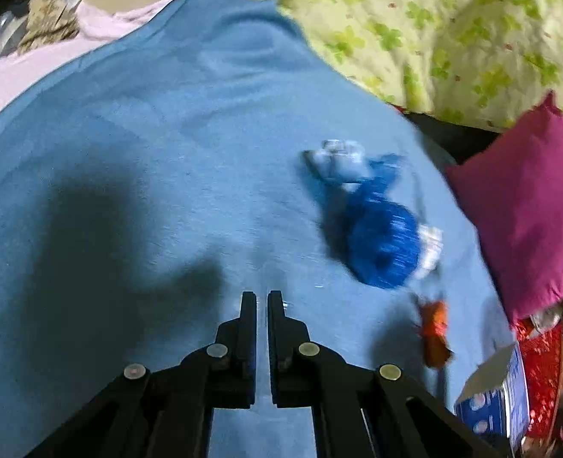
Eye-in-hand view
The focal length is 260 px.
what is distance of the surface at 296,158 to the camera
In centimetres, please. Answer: 26.9 centimetres.
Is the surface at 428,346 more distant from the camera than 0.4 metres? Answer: No.
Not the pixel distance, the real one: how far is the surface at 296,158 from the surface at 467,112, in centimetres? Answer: 69.6 centimetres.
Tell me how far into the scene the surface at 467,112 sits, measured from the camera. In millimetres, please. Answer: 587 millimetres.
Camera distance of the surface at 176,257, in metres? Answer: 0.162 metres.
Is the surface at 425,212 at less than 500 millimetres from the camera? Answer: Yes.
